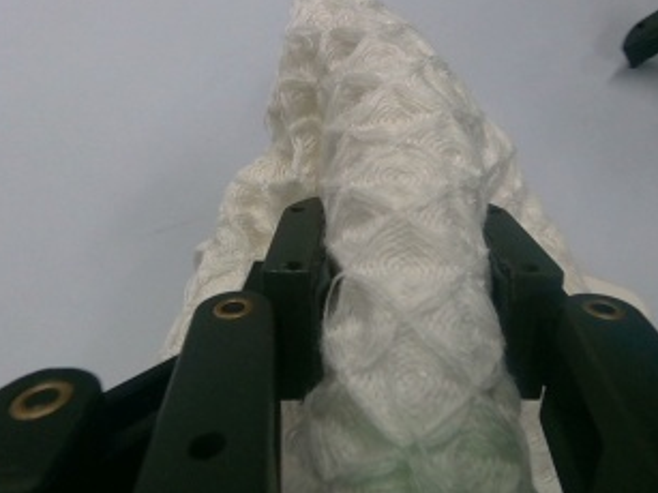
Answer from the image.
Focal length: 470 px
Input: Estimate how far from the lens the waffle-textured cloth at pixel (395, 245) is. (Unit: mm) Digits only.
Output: 77
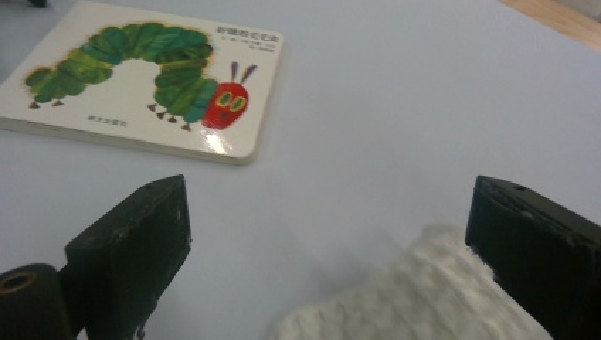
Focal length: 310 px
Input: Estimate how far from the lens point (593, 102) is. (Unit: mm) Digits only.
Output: 251
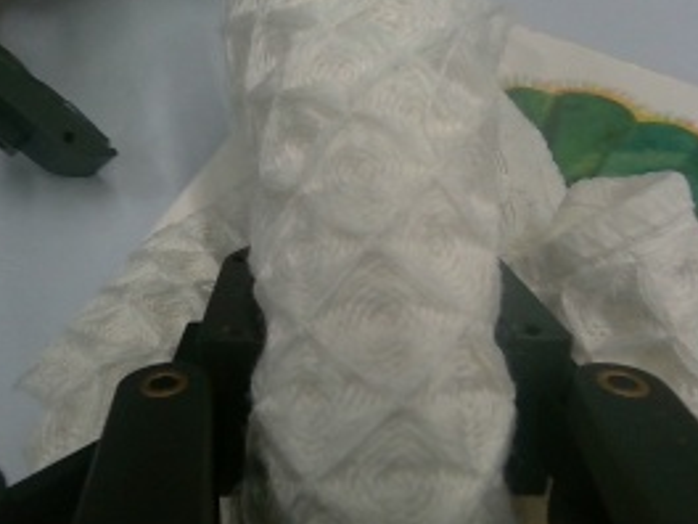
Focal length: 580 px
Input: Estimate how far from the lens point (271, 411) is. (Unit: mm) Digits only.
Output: 70
